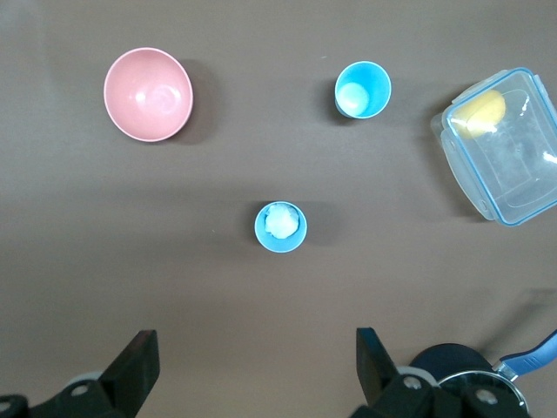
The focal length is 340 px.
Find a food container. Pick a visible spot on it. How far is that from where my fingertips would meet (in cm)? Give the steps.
Where the fingertips would meet: at (258, 333), depth ≈ 16.4 cm
Food container: at (510, 165), depth ≈ 48.6 cm
Ahead = object depth - fingertip depth = 48.6 - 16.4 = 32.2 cm
Right of the fingertips ≈ 34.6 cm
Down from the fingertips ≈ -12.5 cm
Straight-line distance = sqrt(ahead^2 + right^2 + down^2) = sqrt(32.2^2 + 34.6^2 + (-12.5)^2) = 48.9 cm
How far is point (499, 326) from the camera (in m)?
0.589
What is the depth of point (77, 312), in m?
0.614
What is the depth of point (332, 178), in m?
0.560
